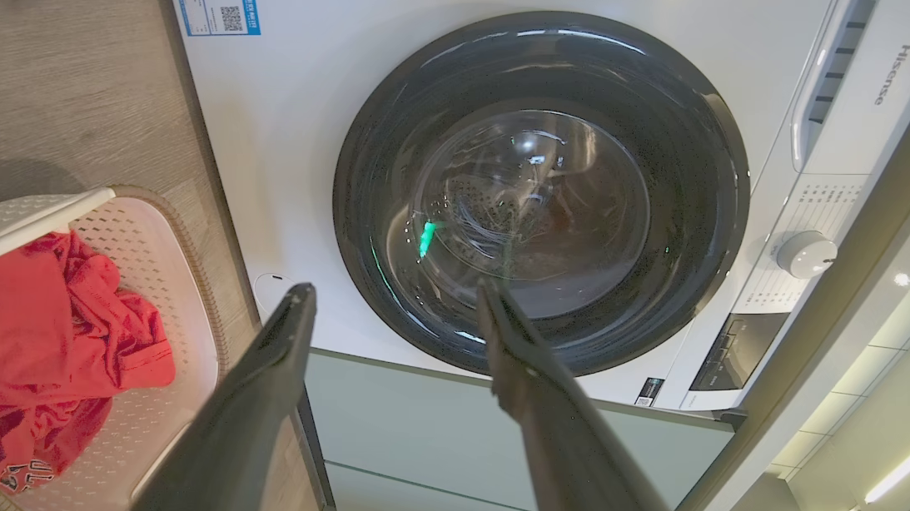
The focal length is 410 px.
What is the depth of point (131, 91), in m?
0.494
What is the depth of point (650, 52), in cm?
37.0
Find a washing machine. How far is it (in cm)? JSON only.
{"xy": [588, 126], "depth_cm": 45.1}
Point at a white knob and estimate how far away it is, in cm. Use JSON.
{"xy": [806, 255], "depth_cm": 43.5}
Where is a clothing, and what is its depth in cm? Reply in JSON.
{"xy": [47, 339], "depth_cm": 35.8}
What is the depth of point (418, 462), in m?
0.940
